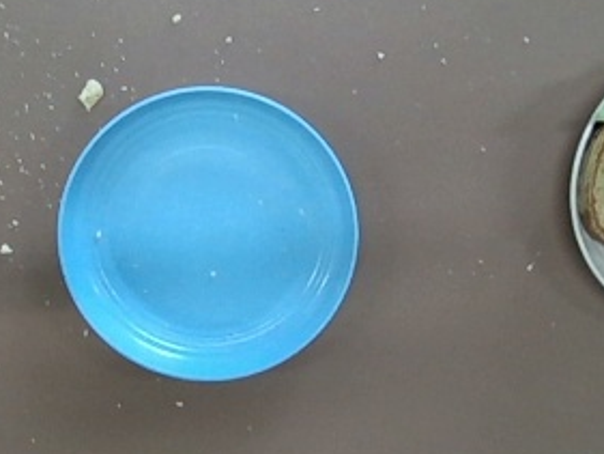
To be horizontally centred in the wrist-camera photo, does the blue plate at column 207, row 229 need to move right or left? Right
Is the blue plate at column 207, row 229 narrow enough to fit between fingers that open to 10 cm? Nope
